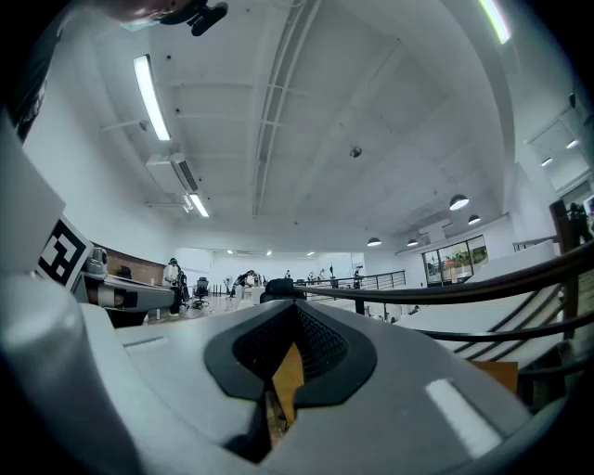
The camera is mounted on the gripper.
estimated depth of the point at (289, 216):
17.2 feet
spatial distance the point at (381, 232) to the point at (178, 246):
28.5 feet
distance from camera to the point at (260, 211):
15.7 feet
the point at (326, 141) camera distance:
7.9 feet
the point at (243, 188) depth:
11.6 feet
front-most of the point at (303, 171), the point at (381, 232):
the point at (303, 171)
